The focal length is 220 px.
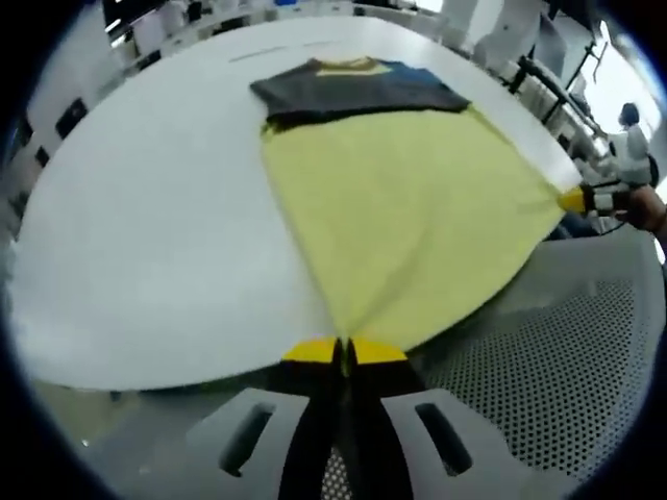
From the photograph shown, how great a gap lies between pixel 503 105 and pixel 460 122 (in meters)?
0.265

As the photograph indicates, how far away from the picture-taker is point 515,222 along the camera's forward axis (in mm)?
190

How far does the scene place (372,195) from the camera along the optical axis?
0.184 m

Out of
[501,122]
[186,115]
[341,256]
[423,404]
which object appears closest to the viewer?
[423,404]

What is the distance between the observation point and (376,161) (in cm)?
20.1

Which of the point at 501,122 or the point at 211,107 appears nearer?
the point at 211,107

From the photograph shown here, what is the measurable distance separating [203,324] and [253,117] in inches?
9.16

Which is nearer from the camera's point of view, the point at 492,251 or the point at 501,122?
the point at 492,251

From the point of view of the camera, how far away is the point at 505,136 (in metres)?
0.264

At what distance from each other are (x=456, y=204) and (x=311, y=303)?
159 millimetres

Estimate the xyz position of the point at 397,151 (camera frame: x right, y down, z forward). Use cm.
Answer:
(5.8, -9.7, 21.0)

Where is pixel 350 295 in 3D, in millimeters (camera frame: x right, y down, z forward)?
(6, 33, 143)

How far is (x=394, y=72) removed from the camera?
11.80 inches

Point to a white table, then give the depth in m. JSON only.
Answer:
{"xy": [156, 240], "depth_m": 0.153}

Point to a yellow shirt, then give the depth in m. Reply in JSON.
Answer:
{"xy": [406, 208], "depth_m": 0.181}

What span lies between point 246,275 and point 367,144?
168 mm

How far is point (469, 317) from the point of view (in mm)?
149

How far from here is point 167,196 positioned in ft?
0.564

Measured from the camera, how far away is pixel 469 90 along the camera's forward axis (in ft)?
1.075
